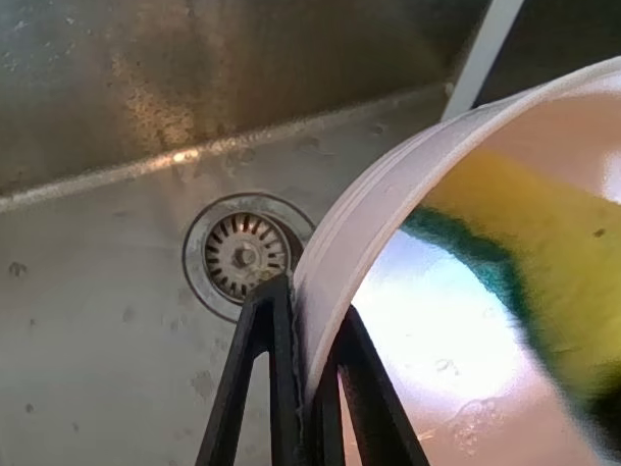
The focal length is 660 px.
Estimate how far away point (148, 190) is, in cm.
53.0
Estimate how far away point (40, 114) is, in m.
0.449
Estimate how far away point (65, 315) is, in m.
0.497
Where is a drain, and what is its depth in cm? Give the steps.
Location: (251, 230)
Edges: (192, 288), (287, 203)
Size in the image = sqrt((287 - 192)^2 + (288 - 203)^2) = 127 px
Real size: about 10.3 cm
Distance = focal length * real size / size in the image = 660 * 10.3 / 127 = 53.5 cm
